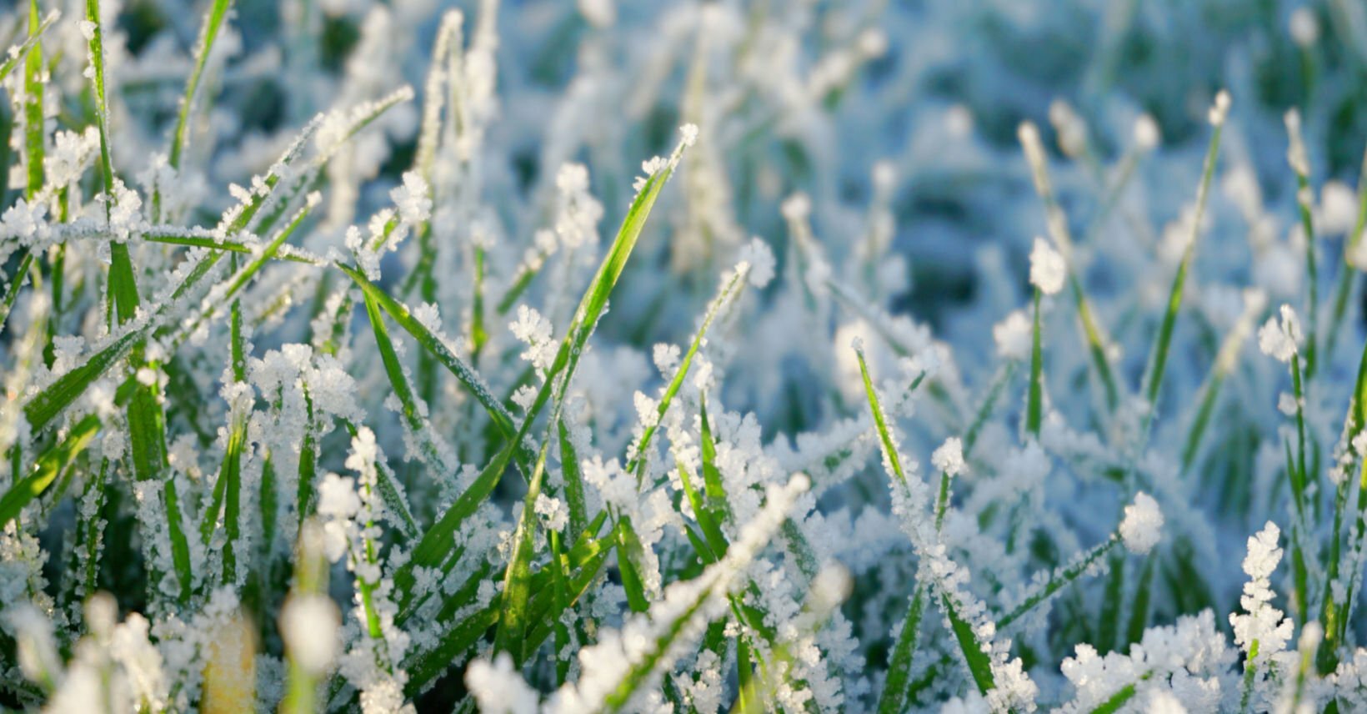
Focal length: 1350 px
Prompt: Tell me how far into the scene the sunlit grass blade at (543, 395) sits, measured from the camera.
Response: 14.2 centimeters

